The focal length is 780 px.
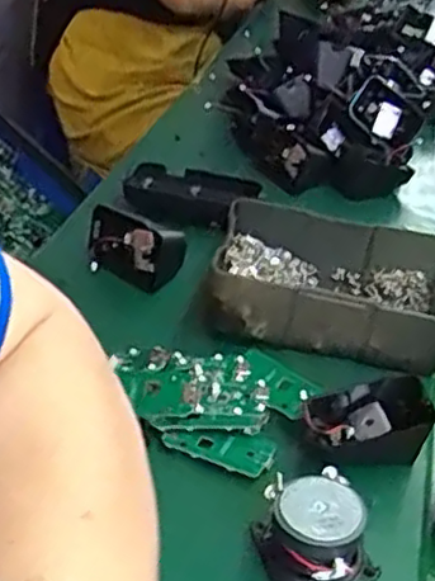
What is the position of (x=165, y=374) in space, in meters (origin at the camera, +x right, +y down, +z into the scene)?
(-0.030, 0.051, 0.461)

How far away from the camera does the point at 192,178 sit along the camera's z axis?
67.8cm

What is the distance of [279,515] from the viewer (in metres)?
0.35

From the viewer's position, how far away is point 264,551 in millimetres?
373

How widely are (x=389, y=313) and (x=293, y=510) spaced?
0.18 metres

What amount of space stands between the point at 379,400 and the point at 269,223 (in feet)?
0.66

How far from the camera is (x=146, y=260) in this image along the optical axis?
1.862 ft

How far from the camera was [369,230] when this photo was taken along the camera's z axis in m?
0.58

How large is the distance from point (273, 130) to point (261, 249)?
0.657ft

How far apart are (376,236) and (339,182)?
164 millimetres

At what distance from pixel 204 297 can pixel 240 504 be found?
0.15m

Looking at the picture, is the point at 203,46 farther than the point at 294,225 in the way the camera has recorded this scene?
Yes

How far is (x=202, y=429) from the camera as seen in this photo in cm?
43.7

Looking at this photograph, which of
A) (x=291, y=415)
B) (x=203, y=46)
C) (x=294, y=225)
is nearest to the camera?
(x=291, y=415)

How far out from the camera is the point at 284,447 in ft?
1.42

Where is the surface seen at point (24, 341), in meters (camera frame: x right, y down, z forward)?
(-0.065, 0.018, 0.270)

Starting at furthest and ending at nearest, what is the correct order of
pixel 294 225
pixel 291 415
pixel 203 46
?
1. pixel 203 46
2. pixel 294 225
3. pixel 291 415

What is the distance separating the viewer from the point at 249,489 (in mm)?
408

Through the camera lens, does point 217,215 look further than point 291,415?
Yes

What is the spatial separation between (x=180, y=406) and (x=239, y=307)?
0.288 feet

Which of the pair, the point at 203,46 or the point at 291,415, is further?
the point at 203,46

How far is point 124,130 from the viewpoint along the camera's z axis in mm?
1272

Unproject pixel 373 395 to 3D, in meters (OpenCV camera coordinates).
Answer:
(0.090, 0.060, 0.440)
